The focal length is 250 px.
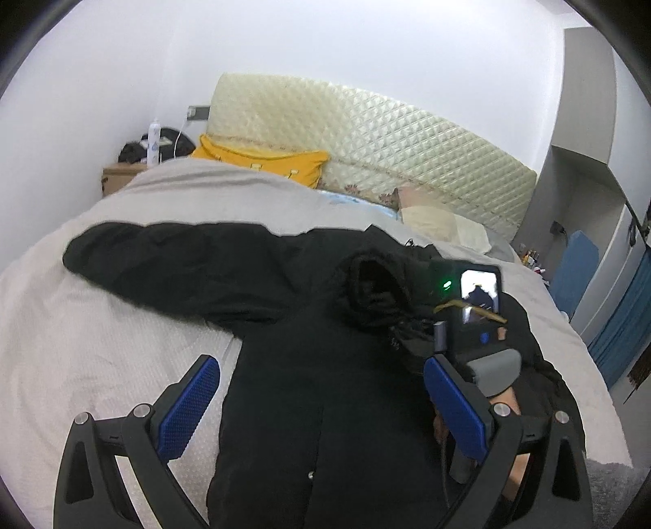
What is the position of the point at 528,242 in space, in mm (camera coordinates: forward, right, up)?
(1133, 1257, 252)

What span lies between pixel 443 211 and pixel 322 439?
38.81 inches

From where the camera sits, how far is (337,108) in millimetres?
904

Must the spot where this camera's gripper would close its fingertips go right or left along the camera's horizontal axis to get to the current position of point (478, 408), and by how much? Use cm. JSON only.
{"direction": "right", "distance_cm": 5.4}

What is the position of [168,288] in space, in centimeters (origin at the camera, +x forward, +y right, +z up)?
(29.1, -21.0, -0.6)

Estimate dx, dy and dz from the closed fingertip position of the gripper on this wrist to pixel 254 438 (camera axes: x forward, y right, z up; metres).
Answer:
(0.048, -0.059, -0.097)

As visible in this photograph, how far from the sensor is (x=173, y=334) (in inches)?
11.00

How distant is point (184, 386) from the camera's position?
0.267ft

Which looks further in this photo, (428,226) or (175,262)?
(428,226)

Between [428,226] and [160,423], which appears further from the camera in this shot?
[428,226]

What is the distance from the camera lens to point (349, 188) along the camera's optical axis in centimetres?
109.6

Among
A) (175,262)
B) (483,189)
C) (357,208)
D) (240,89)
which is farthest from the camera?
(483,189)

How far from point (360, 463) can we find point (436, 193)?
46.25 inches

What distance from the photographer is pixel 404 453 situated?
184 mm

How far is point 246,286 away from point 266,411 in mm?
169

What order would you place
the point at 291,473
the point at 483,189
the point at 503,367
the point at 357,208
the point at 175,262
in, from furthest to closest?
the point at 483,189
the point at 357,208
the point at 175,262
the point at 291,473
the point at 503,367

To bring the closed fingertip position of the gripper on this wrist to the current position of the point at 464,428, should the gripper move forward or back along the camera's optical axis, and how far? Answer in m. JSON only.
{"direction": "back", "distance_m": 0.063}

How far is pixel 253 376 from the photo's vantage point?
23.9cm

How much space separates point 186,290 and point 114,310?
132 mm

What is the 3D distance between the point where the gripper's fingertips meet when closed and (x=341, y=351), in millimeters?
160

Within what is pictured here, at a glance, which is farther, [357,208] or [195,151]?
[195,151]

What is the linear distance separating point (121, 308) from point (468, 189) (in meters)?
1.35

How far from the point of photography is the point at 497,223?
1.08 m

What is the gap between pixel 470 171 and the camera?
0.97 metres

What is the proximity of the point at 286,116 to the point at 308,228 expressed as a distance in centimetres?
69.9

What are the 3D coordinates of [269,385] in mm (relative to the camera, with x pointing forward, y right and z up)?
(232, -54, -102)

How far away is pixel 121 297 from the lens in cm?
29.3
